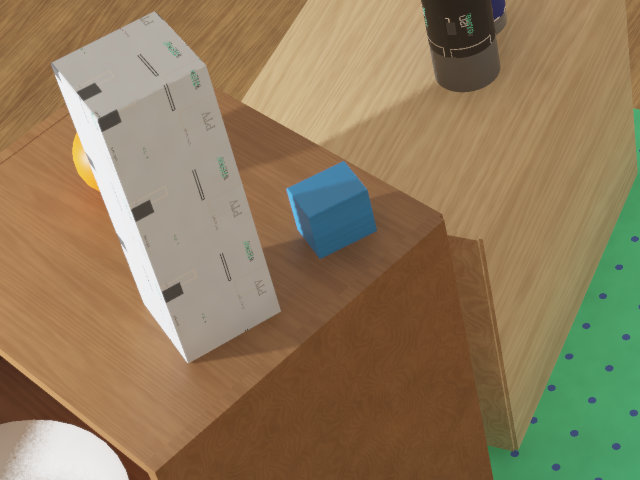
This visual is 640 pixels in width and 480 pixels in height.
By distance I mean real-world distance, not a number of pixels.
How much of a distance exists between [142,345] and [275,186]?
161 millimetres

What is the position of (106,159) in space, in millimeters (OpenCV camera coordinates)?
(-124, -47, 970)

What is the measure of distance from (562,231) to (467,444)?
0.348 metres

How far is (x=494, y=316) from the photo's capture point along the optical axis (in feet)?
4.694

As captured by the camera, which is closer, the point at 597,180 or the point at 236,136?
the point at 236,136

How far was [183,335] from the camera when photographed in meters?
1.065

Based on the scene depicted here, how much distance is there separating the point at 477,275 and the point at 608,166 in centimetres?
33.7

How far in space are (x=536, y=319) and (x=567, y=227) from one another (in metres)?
0.100

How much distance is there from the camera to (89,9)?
347.1 centimetres

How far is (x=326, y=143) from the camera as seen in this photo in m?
1.480

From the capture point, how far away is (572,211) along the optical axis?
1.586 m

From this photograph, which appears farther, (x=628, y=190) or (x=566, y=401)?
(x=628, y=190)

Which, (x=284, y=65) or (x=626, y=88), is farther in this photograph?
(x=626, y=88)

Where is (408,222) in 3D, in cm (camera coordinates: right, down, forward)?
(6.0, -1.2, 113.5)

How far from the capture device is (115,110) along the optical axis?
3.071ft

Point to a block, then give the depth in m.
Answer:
(332, 209), 1.103 m

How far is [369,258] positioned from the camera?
1118mm

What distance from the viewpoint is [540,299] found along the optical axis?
1.542m
